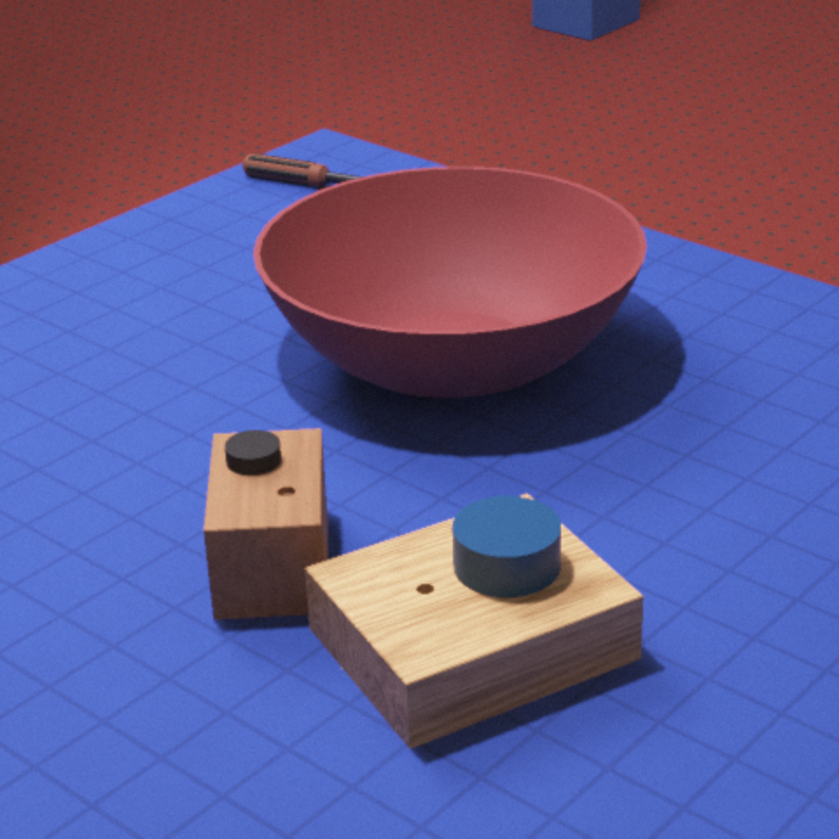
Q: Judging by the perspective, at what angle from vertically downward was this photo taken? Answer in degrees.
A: 59 degrees
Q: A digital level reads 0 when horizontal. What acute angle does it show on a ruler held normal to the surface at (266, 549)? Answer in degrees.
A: 0 degrees
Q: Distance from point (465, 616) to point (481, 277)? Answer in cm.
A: 30.9 cm
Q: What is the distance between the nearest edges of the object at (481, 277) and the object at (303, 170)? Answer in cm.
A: 10.2 cm
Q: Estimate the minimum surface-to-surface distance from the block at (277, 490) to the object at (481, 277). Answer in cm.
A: 5.8 cm
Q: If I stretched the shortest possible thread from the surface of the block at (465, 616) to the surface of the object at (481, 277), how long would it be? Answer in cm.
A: 8.6 cm
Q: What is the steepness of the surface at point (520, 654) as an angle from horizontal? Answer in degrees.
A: 90 degrees
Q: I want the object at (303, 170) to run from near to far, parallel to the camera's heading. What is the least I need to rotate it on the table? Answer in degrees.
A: 65 degrees
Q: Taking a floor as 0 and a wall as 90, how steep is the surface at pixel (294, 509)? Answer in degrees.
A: 0 degrees
